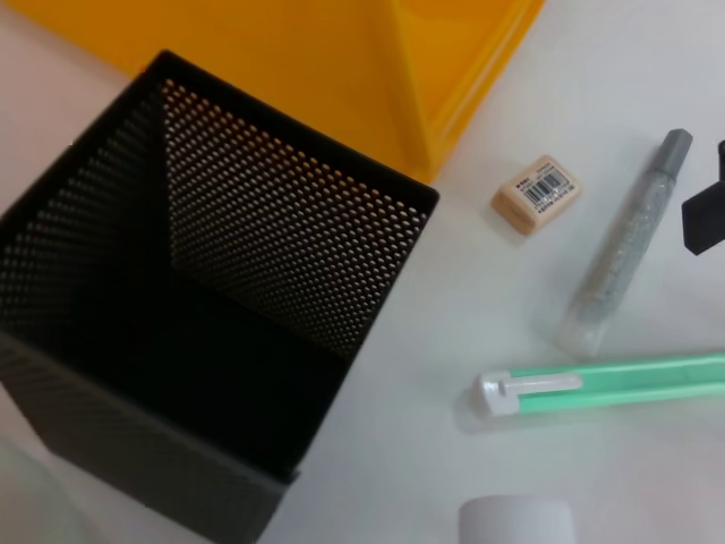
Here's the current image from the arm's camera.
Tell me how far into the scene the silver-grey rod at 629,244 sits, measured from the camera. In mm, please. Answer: 289 mm.
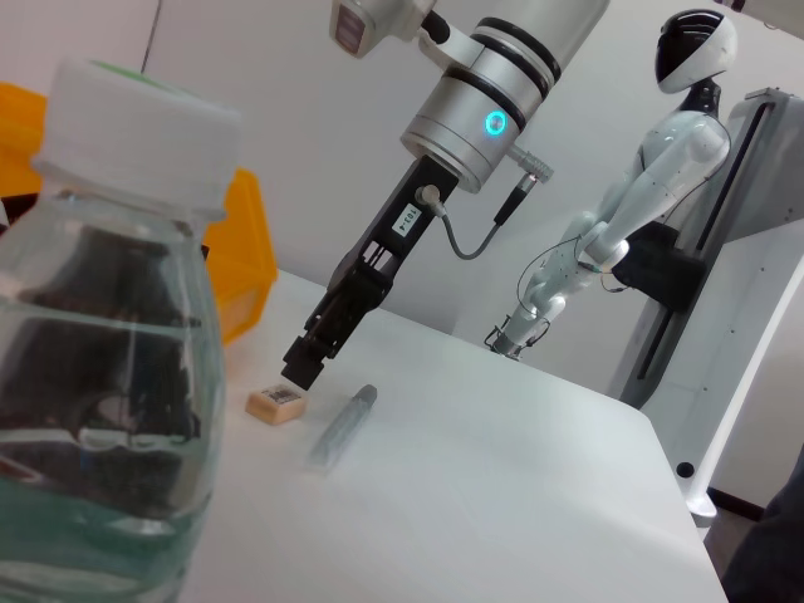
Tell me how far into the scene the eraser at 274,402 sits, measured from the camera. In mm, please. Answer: 444 mm.
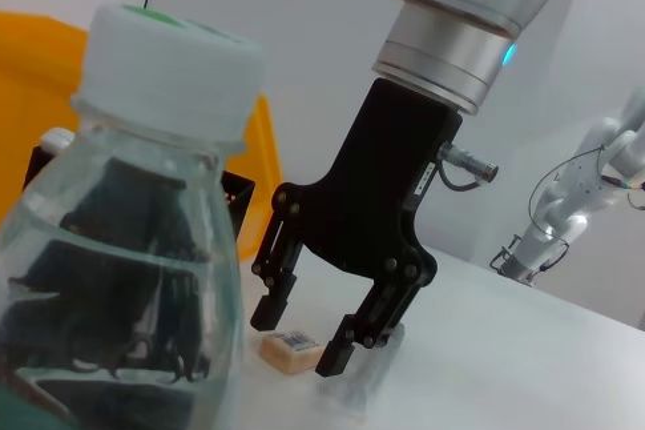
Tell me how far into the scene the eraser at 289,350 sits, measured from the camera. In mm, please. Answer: 437 mm.
